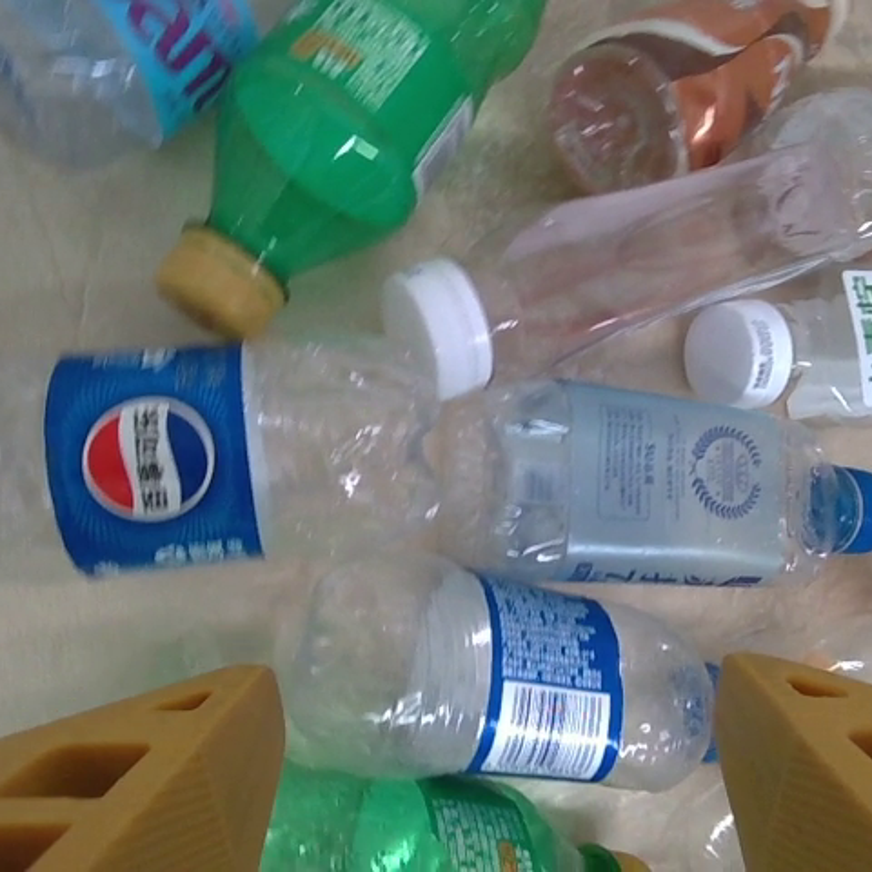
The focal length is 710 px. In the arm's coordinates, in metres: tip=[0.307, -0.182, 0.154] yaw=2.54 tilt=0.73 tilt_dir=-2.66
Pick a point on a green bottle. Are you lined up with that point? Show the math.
Green bottle: at (351, 108)
Spot straight below the gripper: (350, 627)
Error right in the image ≈ -0.009 m
Error up in the image ≈ 0.130 m
Image right, in the arm's axes = (cos(yaw), sin(yaw)) = (cos(2.54), sin(2.54)) = (-0.824, 0.566)
Image up, in the arm's axes = (-sin(yaw), cos(yaw)) = (-0.566, -0.824)
Move = error right × image right + error up × image up = -0.009 × (-0.824, 0.566) + 0.130 × (-0.566, -0.824) = (-0.066, -0.112) m
Target = tip + move = (0.307, -0.182) + (-0.066, -0.112) = (0.241, -0.294) m
Length of the move = √((-0.066)² + (-0.112)²) = 0.130 m
Lined up (within 0.02 m)? 0.130 ≥ 0.02, so no
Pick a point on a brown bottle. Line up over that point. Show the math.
Brown bottle: at (665, 89)
Spot straight below the gripper: (350, 627)
Error right in the image ≈ 0.086 m
Error up in the image ≈ 0.158 m
Image right, in the arm's axes = (cos(yaw), sin(yaw)) = (cos(2.54), sin(2.54)) = (-0.824, 0.566)
Image up, in the arm's axes = (-sin(yaw), cos(yaw)) = (-0.566, -0.824)
Move = error right × image right + error up × image up = 0.086 × (-0.824, 0.566) + 0.158 × (-0.566, -0.824) = (-0.160, -0.082) m
Target = tip + move = (0.307, -0.182) + (-0.160, -0.082) = (0.147, -0.264) m
Length of the move = √((-0.160)² + (-0.082)²) = 0.180 m
Lined up to begin with (within 0.02 m)? 0.180 ≥ 0.02, so no
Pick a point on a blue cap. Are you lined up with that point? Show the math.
Blue cap: at (863, 495)
Spot straight below the gripper: (350, 627)
Error right in the image ≈ 0.184 m
Error up in the image ≈ 0.040 m
Image right, in the arm's axes = (cos(yaw), sin(yaw)) = (cos(2.54), sin(2.54)) = (-0.824, 0.566)
Image up, in the arm's axes = (-sin(yaw), cos(yaw)) = (-0.566, -0.824)
Move = error right × image right + error up × image up = 0.184 × (-0.824, 0.566) + 0.040 × (-0.566, -0.824) = (-0.174, 0.071) m
Target = tip + move = (0.307, -0.182) + (-0.174, 0.071) = (0.133, -0.111) m
Length of the move = √((-0.174)² + 0.071²) = 0.188 m
Lined up (within 0.02 m)? 0.188 ≥ 0.02, so no
